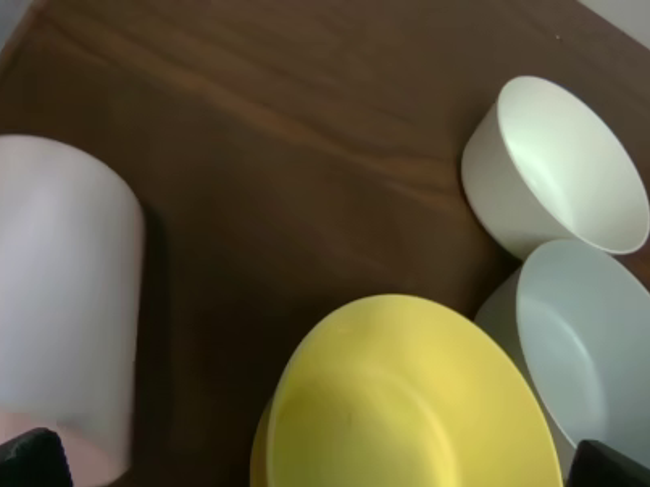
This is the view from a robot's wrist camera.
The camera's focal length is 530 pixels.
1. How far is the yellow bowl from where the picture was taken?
Depth: 21 centimeters.
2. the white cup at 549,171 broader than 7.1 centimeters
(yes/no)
Yes.
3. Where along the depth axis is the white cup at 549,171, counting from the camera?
That's 35 centimeters.
